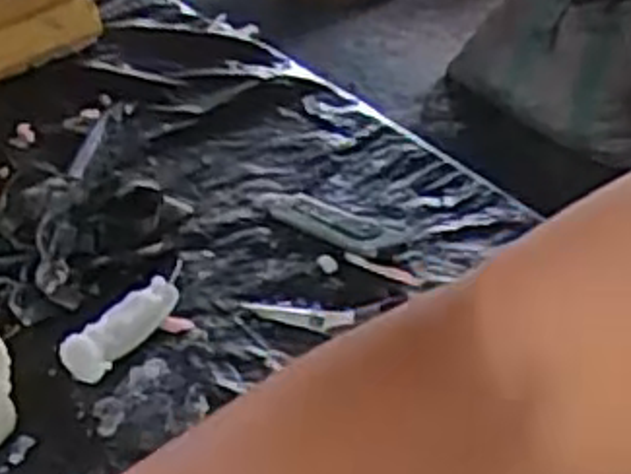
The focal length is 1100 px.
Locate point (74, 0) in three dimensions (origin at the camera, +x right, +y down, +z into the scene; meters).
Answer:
(-0.229, -0.224, 1.064)

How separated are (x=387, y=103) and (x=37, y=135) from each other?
1.426 metres

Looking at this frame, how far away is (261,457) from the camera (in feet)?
1.097

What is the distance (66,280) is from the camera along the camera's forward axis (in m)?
0.779

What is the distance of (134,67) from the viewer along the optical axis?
1.051 m

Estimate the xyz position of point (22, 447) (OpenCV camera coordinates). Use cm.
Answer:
(-18.2, 13.1, 67.8)

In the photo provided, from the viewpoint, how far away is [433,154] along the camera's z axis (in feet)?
2.889

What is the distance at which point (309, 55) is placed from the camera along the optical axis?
2535 millimetres

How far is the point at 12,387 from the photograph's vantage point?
71.8cm

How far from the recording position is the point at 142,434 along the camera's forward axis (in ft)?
2.202

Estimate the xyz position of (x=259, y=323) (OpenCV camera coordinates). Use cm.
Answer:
(-3.8, 5.9, 74.7)

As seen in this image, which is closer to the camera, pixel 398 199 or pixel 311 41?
pixel 398 199

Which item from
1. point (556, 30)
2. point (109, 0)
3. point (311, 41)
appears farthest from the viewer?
point (311, 41)

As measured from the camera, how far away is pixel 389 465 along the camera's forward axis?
13.03 inches

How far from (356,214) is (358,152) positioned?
0.311 feet

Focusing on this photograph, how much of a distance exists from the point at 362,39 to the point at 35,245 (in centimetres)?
190.4

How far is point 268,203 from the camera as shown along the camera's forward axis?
86.2cm

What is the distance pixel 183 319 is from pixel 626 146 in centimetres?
155.8

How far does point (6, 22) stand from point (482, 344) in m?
0.820

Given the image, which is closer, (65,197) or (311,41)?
(65,197)

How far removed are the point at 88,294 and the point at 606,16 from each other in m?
1.535

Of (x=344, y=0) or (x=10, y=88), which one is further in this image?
(x=344, y=0)

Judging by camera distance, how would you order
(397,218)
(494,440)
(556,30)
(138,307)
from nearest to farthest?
(494,440) < (138,307) < (397,218) < (556,30)
